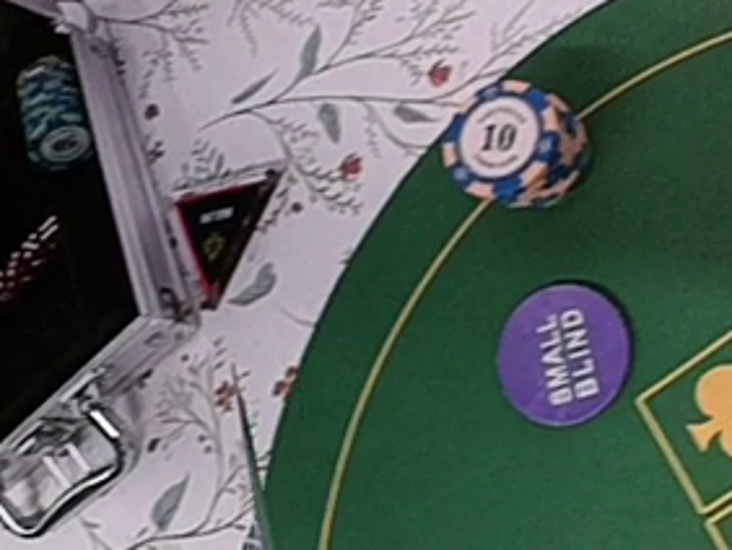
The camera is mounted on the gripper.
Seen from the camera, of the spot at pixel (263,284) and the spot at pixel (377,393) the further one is the spot at pixel (263,284).
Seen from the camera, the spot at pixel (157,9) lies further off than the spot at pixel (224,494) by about 11.5 cm.
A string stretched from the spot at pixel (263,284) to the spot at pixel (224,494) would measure 9.1 cm.
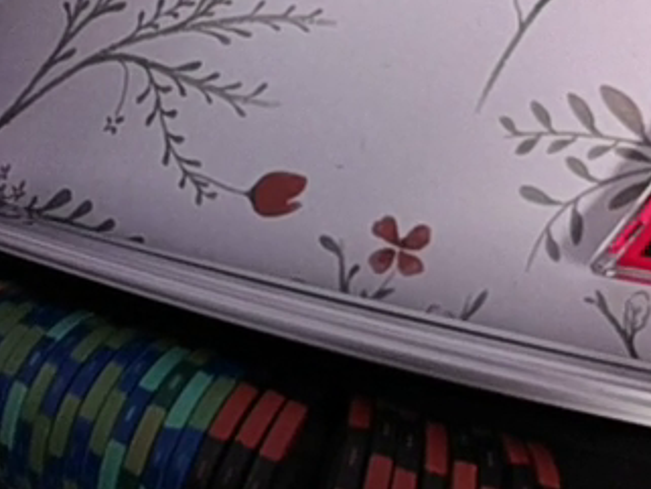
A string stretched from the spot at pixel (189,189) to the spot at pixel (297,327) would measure 5.2 cm.
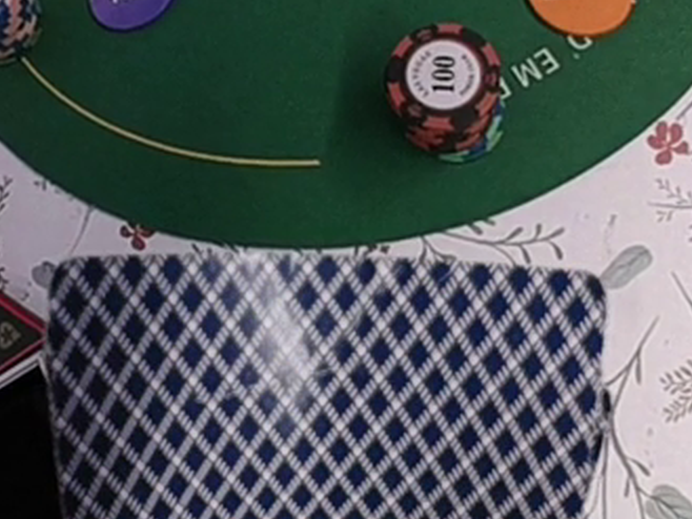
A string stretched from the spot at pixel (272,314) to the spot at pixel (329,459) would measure 1.6 cm.
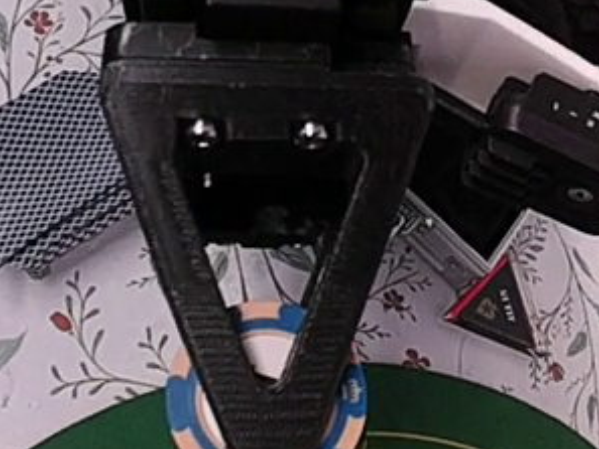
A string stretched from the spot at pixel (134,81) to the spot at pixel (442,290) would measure 27.6 cm.
